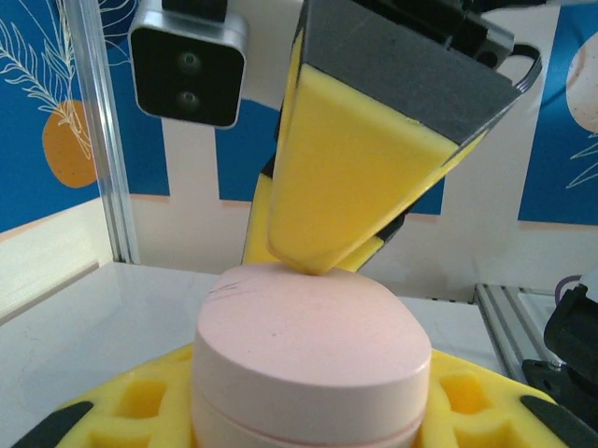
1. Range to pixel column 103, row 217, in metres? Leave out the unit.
0.768
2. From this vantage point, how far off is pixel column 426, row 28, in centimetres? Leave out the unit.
10.2
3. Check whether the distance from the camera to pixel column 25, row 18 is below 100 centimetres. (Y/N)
Y.
